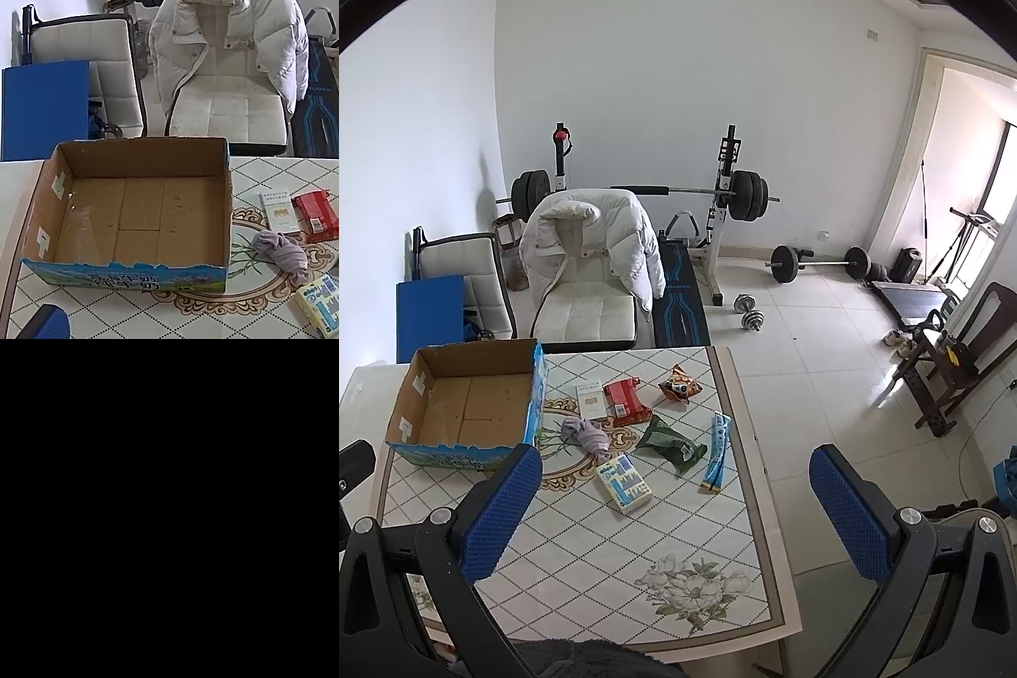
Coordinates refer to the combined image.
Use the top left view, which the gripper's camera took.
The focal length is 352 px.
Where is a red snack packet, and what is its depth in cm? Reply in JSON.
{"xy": [318, 214], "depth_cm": 63.8}
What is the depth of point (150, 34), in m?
1.271
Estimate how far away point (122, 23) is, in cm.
96.3
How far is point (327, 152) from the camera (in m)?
1.590
